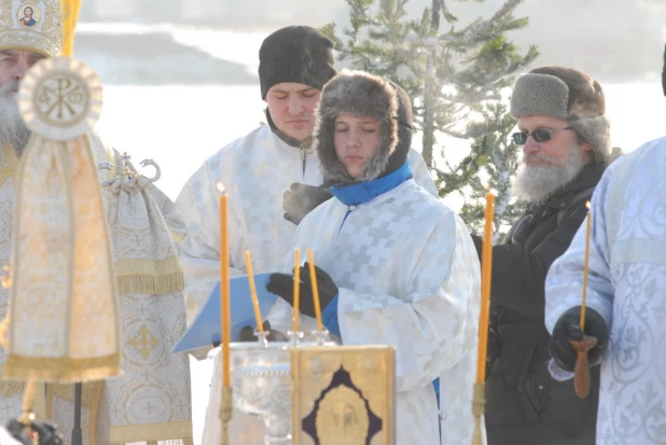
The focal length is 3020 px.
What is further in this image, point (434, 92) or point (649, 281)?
point (434, 92)

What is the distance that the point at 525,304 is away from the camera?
10.9 m

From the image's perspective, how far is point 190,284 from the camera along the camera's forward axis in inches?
471

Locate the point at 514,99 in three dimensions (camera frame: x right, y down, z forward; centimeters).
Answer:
(71, -48, 1180)

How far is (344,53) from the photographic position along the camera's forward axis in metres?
26.8

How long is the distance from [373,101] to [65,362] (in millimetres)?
3850

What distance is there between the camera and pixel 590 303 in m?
8.02

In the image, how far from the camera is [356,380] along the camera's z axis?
609 centimetres

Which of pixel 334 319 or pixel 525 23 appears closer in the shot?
pixel 334 319

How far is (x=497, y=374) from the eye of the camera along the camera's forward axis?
1136 cm

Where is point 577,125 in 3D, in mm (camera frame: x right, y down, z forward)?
(939, -373, 11609)

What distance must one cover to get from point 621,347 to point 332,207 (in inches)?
100

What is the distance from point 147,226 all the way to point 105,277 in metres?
5.75

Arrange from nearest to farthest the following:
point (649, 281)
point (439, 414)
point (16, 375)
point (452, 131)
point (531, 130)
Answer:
point (16, 375)
point (649, 281)
point (439, 414)
point (531, 130)
point (452, 131)

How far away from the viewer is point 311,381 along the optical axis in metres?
6.07

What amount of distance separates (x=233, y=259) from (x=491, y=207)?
21.0 feet

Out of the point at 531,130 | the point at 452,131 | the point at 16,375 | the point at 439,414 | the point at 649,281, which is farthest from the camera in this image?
the point at 452,131

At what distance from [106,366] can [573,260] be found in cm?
218

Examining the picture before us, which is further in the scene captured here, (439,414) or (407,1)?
(407,1)

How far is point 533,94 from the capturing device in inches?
459

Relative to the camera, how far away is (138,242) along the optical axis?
12047 millimetres

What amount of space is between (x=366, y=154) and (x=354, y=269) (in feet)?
1.32

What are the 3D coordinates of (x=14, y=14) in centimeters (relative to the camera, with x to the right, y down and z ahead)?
(-128, -83, 1211)
